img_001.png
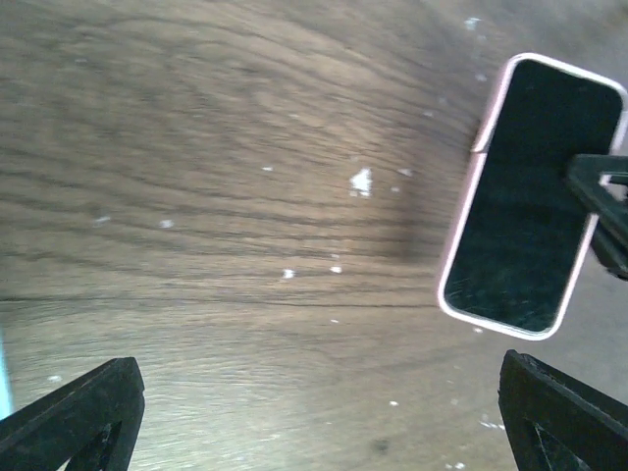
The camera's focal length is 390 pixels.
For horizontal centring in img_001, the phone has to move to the left.
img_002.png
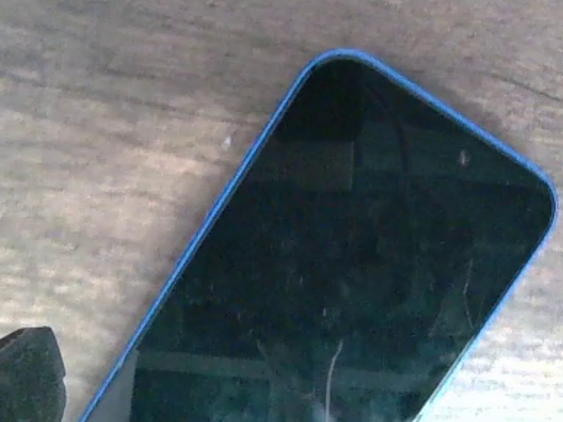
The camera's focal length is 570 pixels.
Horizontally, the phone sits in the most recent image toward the right.
